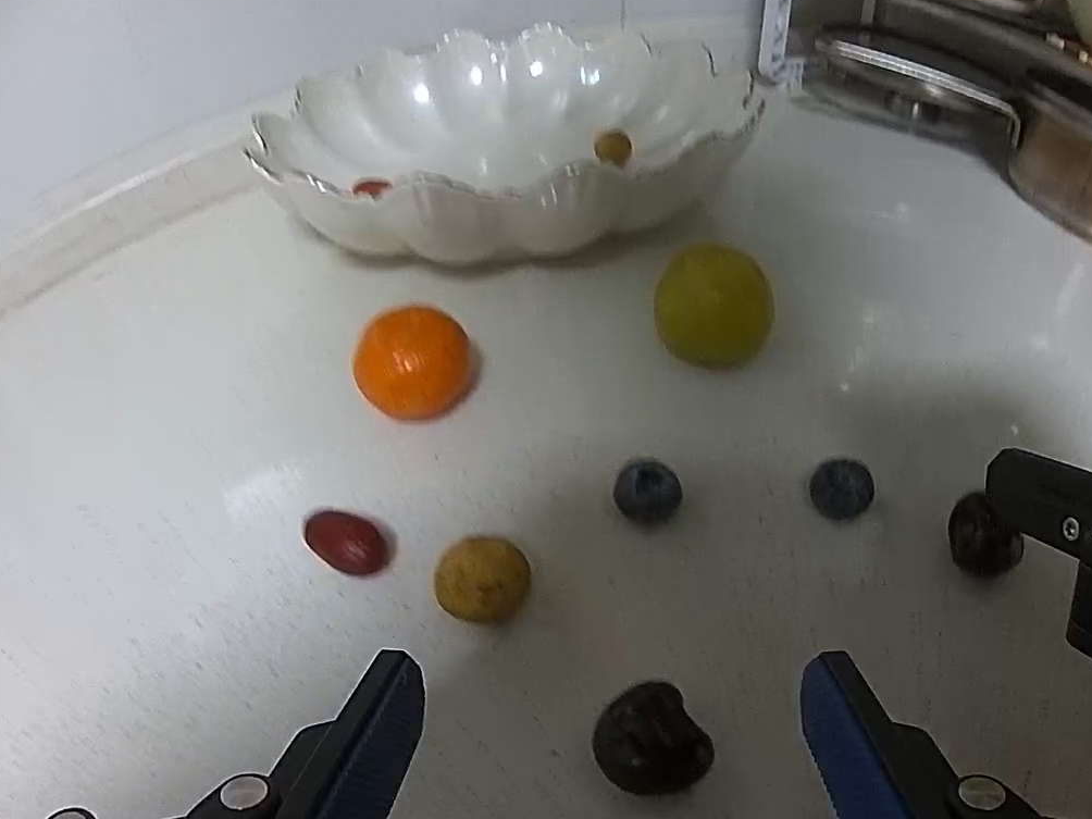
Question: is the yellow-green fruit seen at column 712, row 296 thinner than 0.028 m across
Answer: No.

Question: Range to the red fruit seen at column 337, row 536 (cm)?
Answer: 19.7 cm.

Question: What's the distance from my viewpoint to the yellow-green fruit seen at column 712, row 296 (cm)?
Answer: 24.2 cm.

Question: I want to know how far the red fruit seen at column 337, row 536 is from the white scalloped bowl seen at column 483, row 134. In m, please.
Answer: 0.330 m.

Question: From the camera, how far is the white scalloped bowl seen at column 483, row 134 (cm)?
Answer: 40.6 cm.

